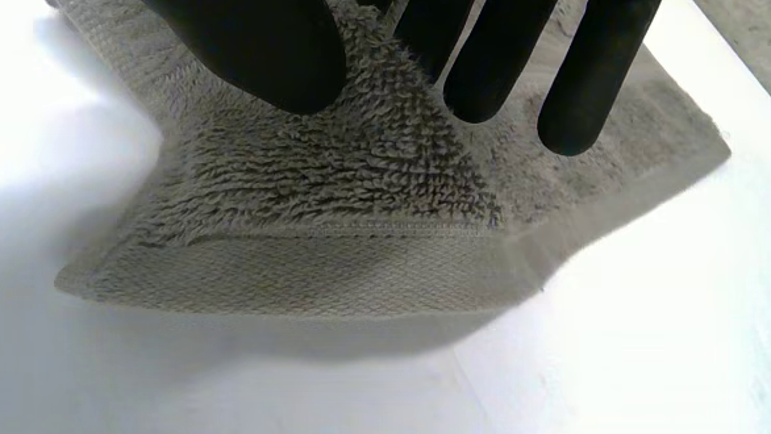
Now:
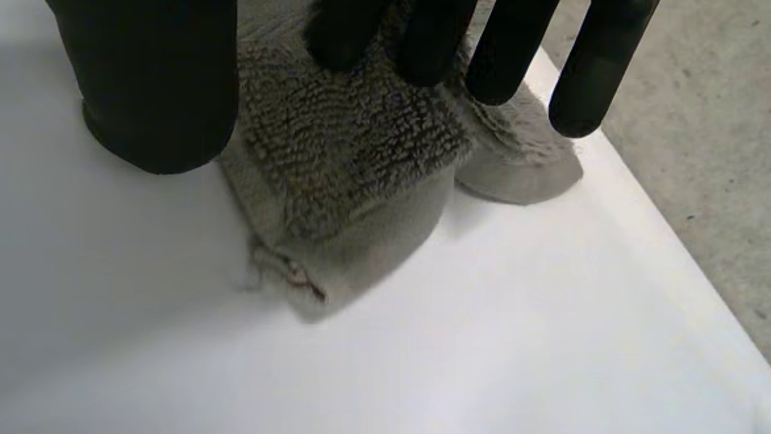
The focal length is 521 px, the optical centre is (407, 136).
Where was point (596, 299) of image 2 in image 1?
[767, 236]
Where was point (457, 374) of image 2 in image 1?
[685, 255]
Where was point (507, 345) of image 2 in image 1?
[709, 248]
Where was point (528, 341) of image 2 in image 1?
[721, 249]
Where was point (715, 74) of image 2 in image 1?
out of view
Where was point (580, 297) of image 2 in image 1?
[755, 233]
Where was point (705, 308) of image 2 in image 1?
out of view
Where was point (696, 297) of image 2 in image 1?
out of view
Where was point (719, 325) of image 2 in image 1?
out of view
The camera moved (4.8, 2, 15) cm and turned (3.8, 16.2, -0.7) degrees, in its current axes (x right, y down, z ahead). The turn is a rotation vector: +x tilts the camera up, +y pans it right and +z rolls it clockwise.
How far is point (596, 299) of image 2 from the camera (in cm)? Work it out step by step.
In image 1: (767, 236)
Lens distortion: small
With the camera's turn undone = (767, 236) rotated by (-3.8, -16.2, 0.7) degrees = (583, 260)
Shift in y = 260 - 299 = -39 px
Pixels from centre = 260 - 136 = 124 px
Depth = (focal length * move down - pixels from centre * move ahead) / shift = (521 * 2 - 124 * 15) / (-39) = (1042 - 1860) / (-39) = -818 / (-39) = 21.0 cm
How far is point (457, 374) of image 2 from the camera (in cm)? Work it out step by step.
In image 1: (685, 255)
Lens distortion: small
With the camera's turn undone = (685, 255) rotated by (-3.8, -16.2, 0.7) degrees = (518, 281)
Shift in y = 281 - 374 = -93 px
Pixels from centre = 281 - 136 = 145 px
Depth = (focal length * move down - pixels from centre * move ahead) / shift = (521 * 2 - 145 * 15) / (-93) = (1042 - 2175) / (-93) = -1133 / (-93) = 12.2 cm
